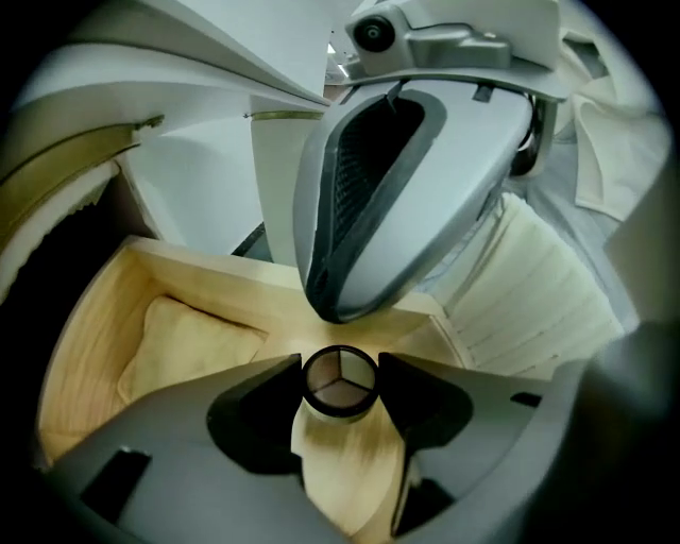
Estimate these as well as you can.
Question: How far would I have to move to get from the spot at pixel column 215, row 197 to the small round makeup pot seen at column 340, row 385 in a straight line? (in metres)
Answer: ~0.910 m

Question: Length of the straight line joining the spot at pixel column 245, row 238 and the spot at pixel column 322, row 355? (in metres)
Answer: ~1.069 m

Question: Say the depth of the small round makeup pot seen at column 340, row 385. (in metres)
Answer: ~0.066 m

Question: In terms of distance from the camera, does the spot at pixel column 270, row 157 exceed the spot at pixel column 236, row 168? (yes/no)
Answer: no

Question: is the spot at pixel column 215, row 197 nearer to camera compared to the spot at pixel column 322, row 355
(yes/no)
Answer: no

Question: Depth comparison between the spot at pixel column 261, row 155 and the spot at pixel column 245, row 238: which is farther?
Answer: the spot at pixel column 245, row 238

